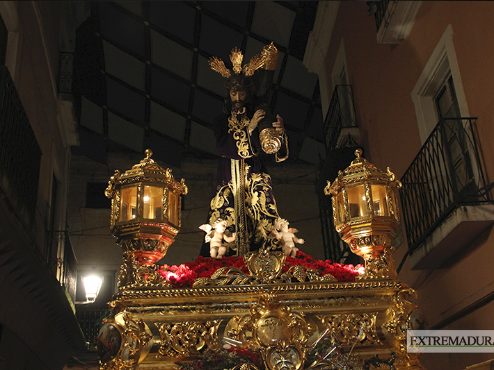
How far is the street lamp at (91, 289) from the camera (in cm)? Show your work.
Edge pixels: (92, 275), (92, 302)
Physical span ≈ 37.9 cm
Span in the image = 302 - 275 = 27 px
Focal length ≈ 570 px
Depth = focal length × physical span / span in the image = 570 × 37.9 / 27 = 800.1 cm
